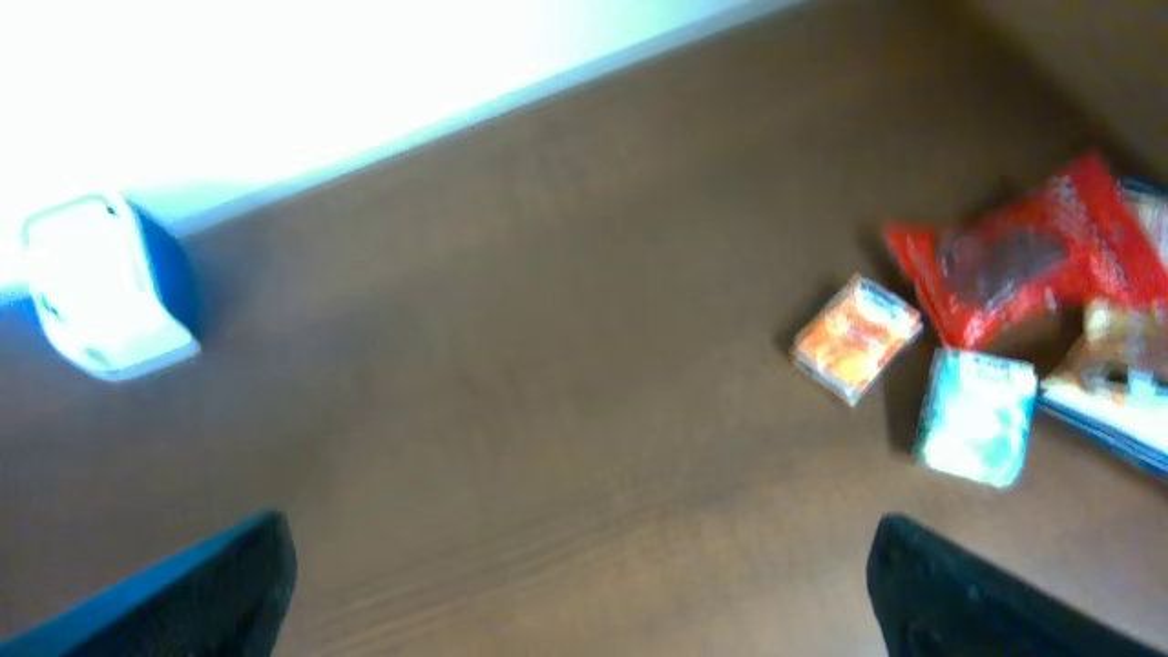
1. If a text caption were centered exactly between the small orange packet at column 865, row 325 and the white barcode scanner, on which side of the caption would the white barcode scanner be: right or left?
Left
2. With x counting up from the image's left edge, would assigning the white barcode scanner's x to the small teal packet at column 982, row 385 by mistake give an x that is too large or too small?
Too small
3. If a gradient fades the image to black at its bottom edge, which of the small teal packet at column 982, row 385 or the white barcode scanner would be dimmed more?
The small teal packet
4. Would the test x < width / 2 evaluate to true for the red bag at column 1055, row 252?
No
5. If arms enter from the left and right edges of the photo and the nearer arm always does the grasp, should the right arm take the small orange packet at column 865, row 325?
Yes
